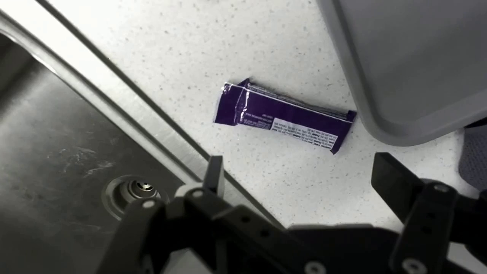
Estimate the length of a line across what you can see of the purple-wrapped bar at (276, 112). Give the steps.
Real span ≈ 13.4 cm
Edge pixels: (220, 97), (348, 131)
Span in the image = sqrt((348 - 220)^2 + (131 - 97)^2) = 132 px
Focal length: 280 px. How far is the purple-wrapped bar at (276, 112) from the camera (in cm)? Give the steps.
Depth = focal length * real span / span in the image = 280 * 13.4 / 132 = 28.4 cm
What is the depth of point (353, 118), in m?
0.283
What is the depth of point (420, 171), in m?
0.328
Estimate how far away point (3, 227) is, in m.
0.512
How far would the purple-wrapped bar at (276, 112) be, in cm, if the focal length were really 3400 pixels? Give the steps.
Depth = focal length * real span / span in the image = 3400 * 13.4 / 132 = 345.2 cm
